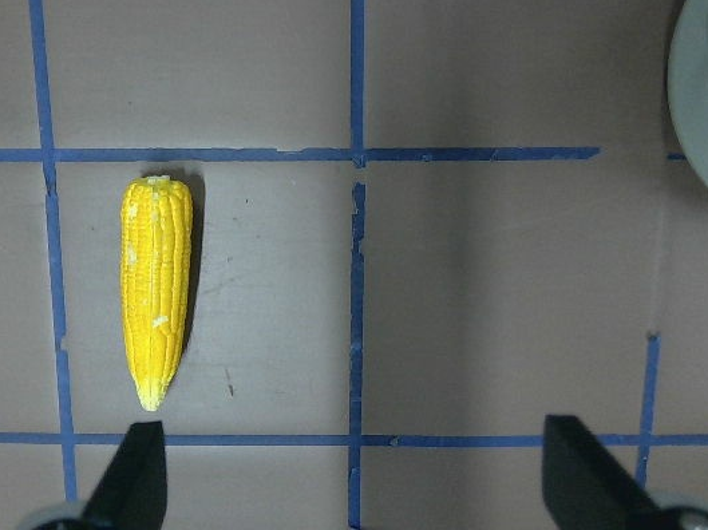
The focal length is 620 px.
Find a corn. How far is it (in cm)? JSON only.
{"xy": [158, 202], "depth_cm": 43.7}
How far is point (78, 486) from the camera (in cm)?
52.5
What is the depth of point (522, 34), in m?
0.457
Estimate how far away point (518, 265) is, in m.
0.488
